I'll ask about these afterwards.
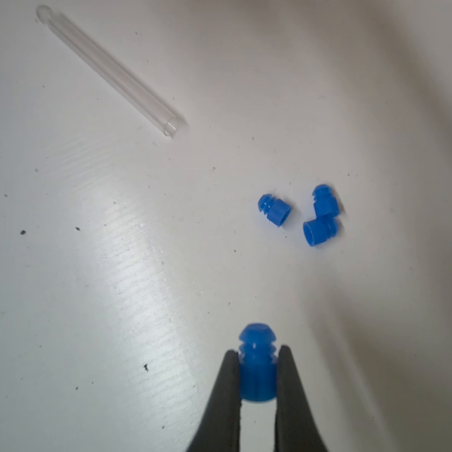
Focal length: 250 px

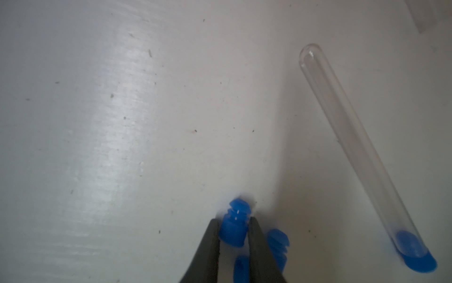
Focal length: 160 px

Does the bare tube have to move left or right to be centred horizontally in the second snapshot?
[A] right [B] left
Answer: [B]
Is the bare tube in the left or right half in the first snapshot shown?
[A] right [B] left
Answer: [B]
